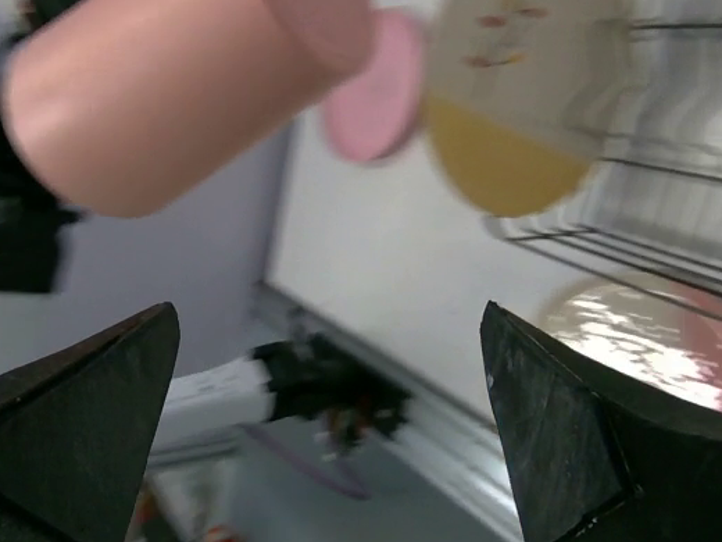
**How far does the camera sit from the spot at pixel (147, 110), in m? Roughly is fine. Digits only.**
0.17

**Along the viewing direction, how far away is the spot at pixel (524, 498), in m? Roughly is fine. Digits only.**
0.11

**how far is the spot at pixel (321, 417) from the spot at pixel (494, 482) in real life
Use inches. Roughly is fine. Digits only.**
10

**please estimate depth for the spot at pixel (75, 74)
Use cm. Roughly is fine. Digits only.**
17

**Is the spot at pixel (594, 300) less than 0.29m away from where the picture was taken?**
no

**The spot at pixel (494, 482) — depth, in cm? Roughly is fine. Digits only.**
56

